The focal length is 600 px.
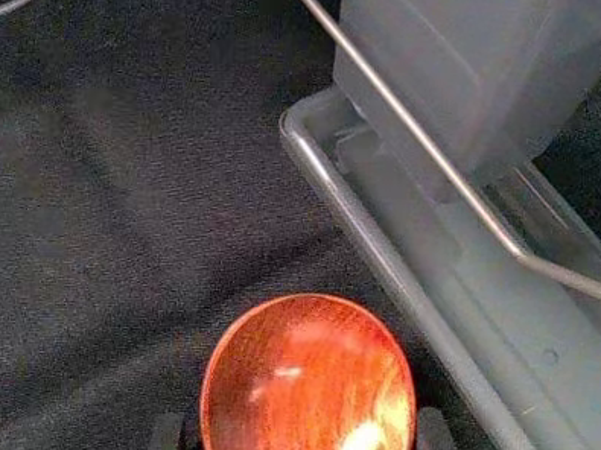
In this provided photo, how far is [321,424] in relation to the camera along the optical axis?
168 millimetres

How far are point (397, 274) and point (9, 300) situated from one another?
0.13 meters

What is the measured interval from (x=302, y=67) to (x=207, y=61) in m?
0.04

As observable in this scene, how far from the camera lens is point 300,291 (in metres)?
0.21

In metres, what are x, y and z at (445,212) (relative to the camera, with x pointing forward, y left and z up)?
(0.213, -0.050, 0.005)

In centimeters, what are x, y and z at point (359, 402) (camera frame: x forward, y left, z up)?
(17.1, -1.6, -5.0)

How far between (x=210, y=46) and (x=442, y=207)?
0.394ft

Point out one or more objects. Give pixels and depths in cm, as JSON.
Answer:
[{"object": "wooden spoon", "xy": [308, 430], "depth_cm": 16.8}]

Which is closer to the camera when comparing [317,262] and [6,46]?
[317,262]

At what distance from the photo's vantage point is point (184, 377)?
0.644ft

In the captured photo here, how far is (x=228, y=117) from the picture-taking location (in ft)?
0.79

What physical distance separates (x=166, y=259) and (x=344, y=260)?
6.4 centimetres

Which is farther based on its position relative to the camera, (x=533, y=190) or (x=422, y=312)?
(x=533, y=190)

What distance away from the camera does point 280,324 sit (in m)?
0.19

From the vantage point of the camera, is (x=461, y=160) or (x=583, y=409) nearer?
(x=461, y=160)

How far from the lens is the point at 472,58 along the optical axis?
5.02 inches

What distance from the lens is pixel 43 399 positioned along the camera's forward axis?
0.19m

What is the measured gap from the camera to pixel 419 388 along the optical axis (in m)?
0.20
